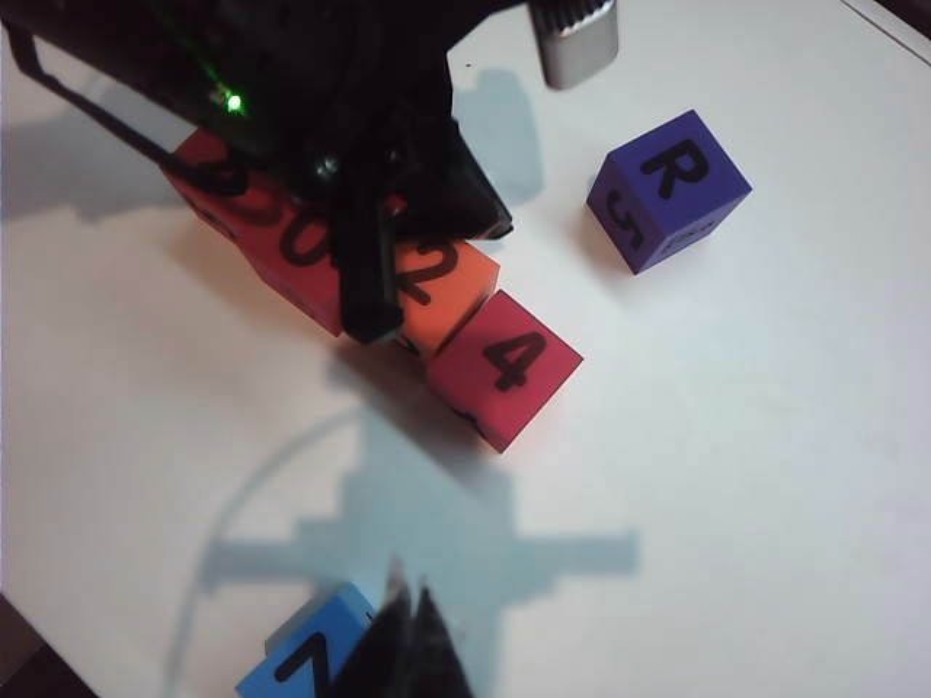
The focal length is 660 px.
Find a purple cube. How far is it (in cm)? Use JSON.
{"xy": [664, 189], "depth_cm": 31.4}
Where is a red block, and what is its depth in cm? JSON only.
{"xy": [280, 233], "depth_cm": 29.8}
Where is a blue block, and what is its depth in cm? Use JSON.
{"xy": [301, 665], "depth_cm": 25.4}
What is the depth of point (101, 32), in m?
0.164
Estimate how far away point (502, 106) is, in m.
0.378
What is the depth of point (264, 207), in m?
0.301
